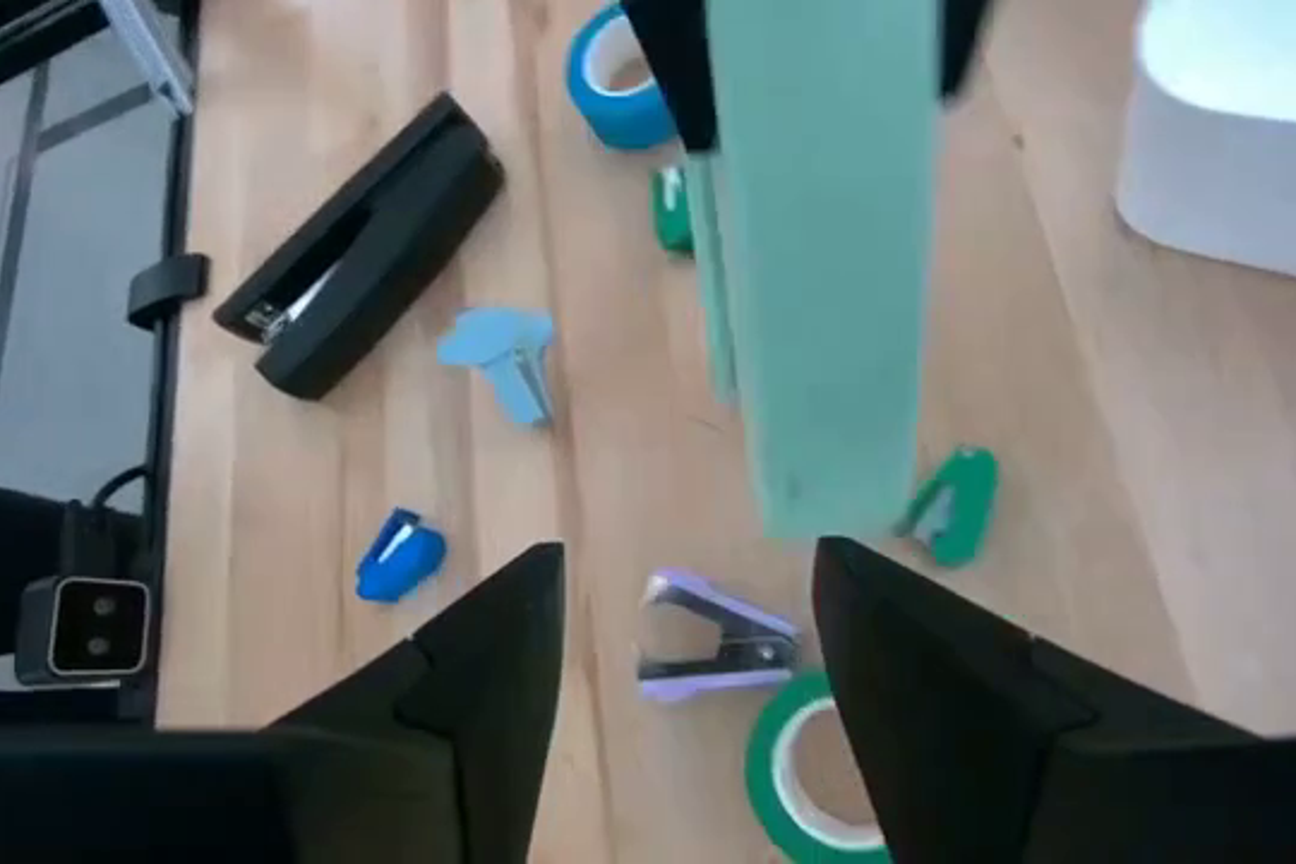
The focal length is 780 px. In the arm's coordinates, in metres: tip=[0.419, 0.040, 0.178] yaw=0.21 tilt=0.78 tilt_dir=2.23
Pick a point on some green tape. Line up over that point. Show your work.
Green tape: pixel (783, 817)
Going straight down, the gripper lands at: (852, 645)
Error right in the picture: about -0.022 m
Error up in the picture: about -0.051 m
Picture right, in the arm's axes = (cos(yaw), sin(yaw)) = (cos(0.21), sin(0.21)) = (0.978, 0.208)
Picture up, in the arm's axes = (-sin(yaw), cos(yaw)) = (-0.208, 0.978)
Move = error right * picture right + error up * picture up = -0.022 * (0.978, 0.208) + (-0.051) * (-0.208, 0.978) = (-0.011, -0.054) m
Goal = tip + move = (0.419, 0.040) + (-0.011, -0.054) = (0.408, -0.014) m
Length of the move = sqrt((-0.011)^2 + (-0.054)^2) = 0.055 m
Lined up before the move (within 0.02 m)? 0.055 >= 0.02, so no
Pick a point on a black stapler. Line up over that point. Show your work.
Black stapler: pixel (339, 279)
Going straight down, the gripper lands at: (852, 645)
Error right in the picture: about -0.204 m
Error up in the picture: about 0.161 m
Picture right, in the arm's axes = (cos(yaw), sin(yaw)) = (cos(0.21), sin(0.21)) = (0.978, 0.208)
Picture up, in the arm's axes = (-sin(yaw), cos(yaw)) = (-0.208, 0.978)
Move = error right * picture right + error up * picture up = -0.204 * (0.978, 0.208) + 0.161 * (-0.208, 0.978) = (-0.233, 0.115) m
Goal = tip + move = (0.419, 0.040) + (-0.233, 0.115) = (0.186, 0.155) m
Length of the move = sqrt((-0.233)^2 + 0.115^2) = 0.260 m
Lined up before the move (within 0.02 m)? 0.260 >= 0.02, so no
